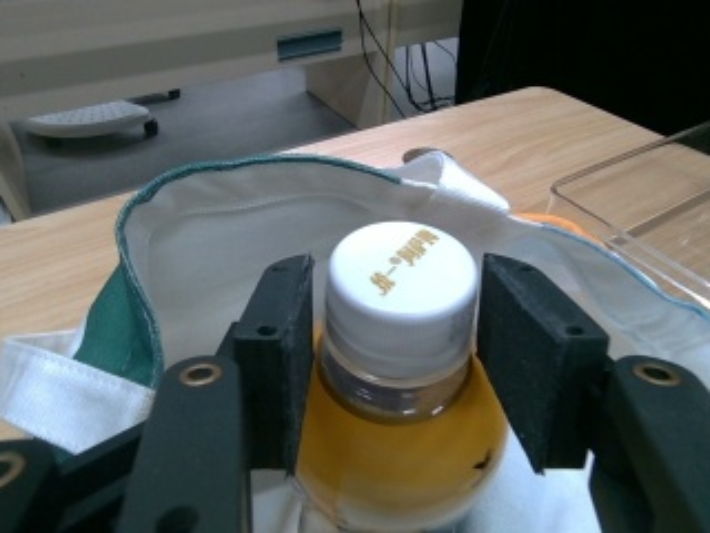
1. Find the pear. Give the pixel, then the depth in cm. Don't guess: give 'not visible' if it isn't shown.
not visible
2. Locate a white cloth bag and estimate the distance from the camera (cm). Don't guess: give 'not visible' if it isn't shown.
(211, 223), 16.3 cm
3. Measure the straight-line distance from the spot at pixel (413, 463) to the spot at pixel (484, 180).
Estimated: 38.2 cm.
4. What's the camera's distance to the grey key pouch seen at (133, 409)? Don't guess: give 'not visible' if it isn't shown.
not visible
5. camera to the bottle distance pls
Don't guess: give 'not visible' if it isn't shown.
I'd say 8.9 cm.
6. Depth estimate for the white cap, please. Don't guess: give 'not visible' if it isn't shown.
The white cap sits about 9.0 cm away.
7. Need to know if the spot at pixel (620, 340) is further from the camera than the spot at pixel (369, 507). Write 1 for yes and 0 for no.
1
